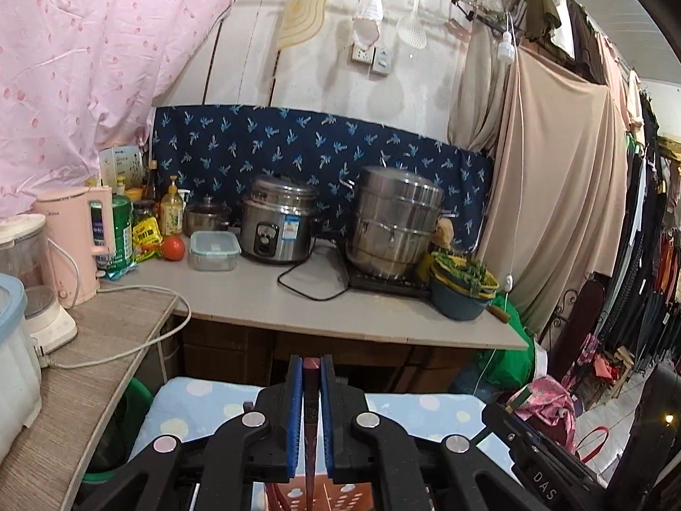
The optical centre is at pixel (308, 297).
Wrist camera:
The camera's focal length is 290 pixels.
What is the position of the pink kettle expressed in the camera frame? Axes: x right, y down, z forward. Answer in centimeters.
[-49.1, -8.7, 46.7]
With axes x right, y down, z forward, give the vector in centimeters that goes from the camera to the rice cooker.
[-10.0, -18.0, 85.9]
